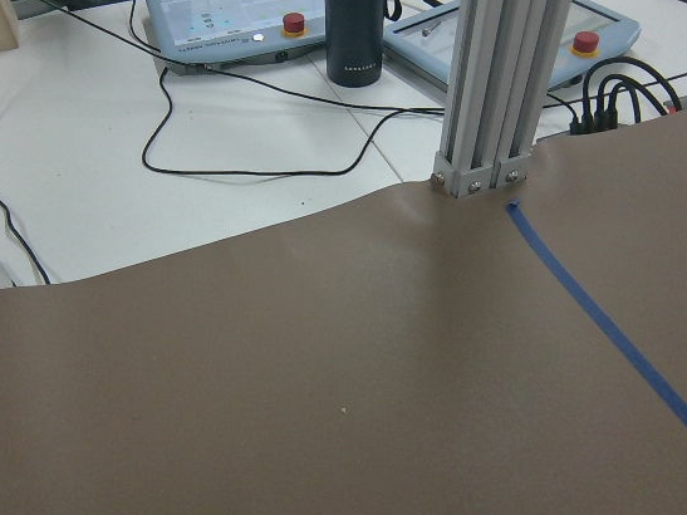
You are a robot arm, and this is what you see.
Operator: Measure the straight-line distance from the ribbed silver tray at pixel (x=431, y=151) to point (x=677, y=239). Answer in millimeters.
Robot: There isn't a ribbed silver tray in this view.
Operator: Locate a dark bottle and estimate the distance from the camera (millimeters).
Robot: (x=356, y=21), 681 mm
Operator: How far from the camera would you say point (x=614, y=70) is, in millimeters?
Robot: Maybe 749 mm.
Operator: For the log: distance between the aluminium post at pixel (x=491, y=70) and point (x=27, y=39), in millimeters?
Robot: Roughly 753 mm.
